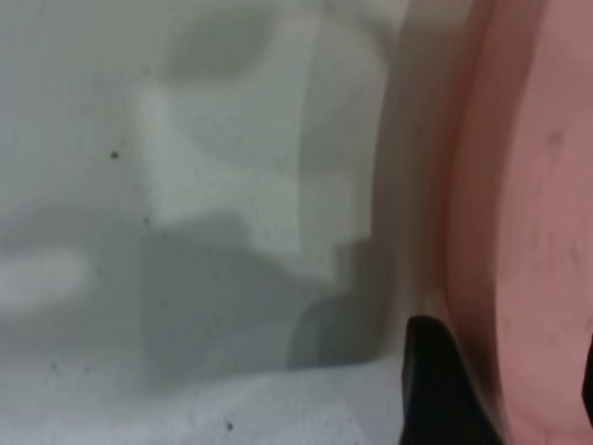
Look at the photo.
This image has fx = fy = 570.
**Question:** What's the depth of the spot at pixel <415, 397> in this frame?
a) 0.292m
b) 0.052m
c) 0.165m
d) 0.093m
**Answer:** d

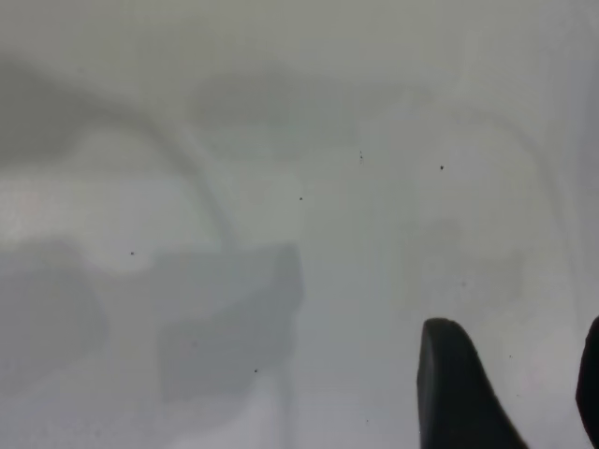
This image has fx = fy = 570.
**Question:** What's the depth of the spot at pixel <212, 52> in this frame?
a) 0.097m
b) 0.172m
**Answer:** b

